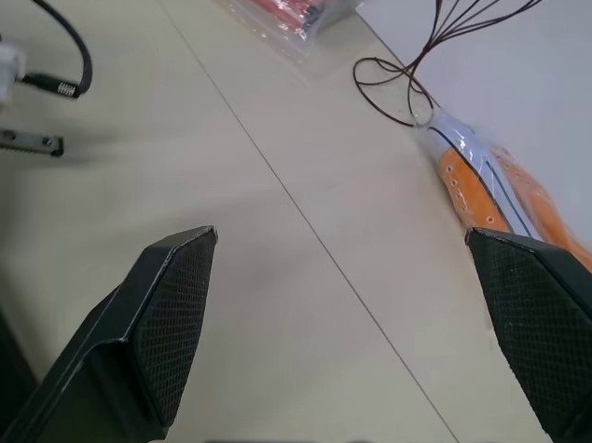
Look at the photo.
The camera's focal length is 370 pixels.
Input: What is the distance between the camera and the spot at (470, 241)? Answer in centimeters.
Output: The camera is 10.4 centimeters from the spot at (470, 241).
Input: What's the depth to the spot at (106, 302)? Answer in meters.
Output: I'd estimate 0.067 meters.
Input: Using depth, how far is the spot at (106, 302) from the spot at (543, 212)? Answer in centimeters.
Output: roughly 53.3 centimeters
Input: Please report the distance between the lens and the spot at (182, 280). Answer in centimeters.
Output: I'd say 7.8 centimeters.
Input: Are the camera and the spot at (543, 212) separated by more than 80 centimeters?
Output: no
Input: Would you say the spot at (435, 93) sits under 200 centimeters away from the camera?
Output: yes
